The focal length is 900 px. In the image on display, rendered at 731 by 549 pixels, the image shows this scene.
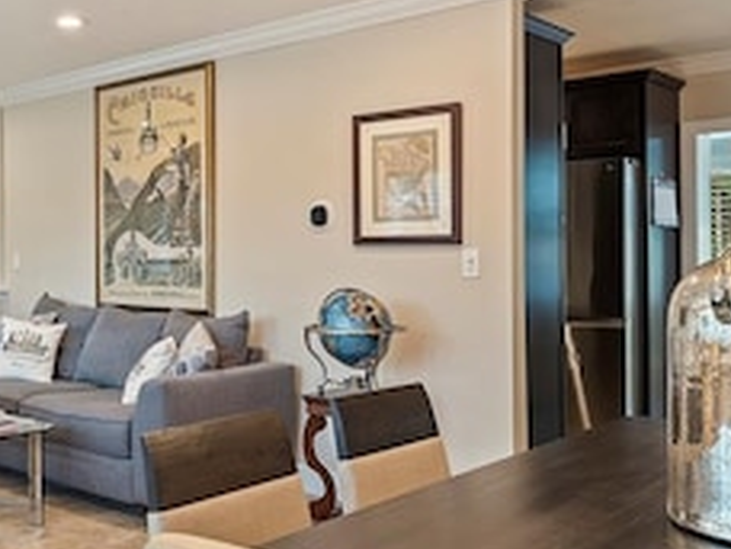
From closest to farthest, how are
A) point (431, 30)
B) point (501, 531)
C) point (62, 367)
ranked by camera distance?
point (501, 531)
point (431, 30)
point (62, 367)

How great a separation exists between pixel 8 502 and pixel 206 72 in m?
2.52

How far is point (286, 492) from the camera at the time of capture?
1792 mm

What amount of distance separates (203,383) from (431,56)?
5.88 ft

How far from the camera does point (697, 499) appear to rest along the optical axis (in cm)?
164

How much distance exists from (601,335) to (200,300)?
2.26 metres

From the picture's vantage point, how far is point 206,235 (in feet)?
16.3

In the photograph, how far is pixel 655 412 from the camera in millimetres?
5289

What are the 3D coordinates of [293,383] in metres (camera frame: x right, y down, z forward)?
(-0.40, 0.55, 4.62)

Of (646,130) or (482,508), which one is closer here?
(482,508)

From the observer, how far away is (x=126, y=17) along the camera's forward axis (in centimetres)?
428

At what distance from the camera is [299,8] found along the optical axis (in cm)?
427

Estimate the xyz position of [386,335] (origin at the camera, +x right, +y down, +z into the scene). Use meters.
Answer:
(0.06, 0.27, 4.08)

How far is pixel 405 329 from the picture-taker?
429cm

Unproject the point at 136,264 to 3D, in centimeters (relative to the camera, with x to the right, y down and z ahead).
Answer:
(-141, -6, 533)

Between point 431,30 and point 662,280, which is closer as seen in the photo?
point 431,30

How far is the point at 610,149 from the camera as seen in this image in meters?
5.32

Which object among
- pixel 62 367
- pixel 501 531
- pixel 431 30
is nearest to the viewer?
pixel 501 531

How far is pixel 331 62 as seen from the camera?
4501 mm

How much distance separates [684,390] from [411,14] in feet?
9.52

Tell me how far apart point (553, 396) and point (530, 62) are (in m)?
1.51

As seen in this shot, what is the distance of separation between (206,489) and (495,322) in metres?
2.59

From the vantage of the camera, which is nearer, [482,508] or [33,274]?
[482,508]
